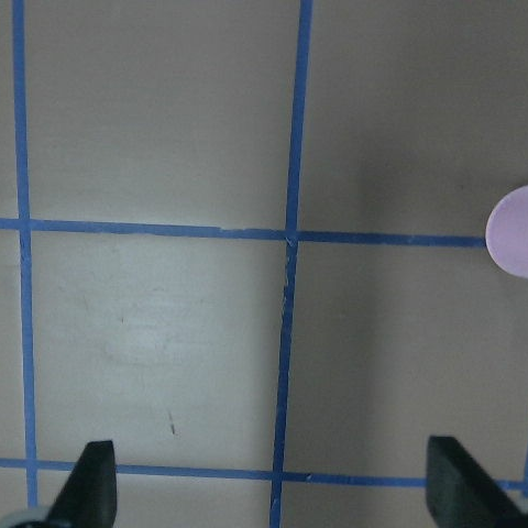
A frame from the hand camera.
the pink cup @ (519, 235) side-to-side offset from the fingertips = right: 21.0 cm
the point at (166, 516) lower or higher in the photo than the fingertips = lower
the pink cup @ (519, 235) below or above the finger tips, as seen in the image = above
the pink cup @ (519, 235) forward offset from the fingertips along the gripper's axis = 24.2 cm
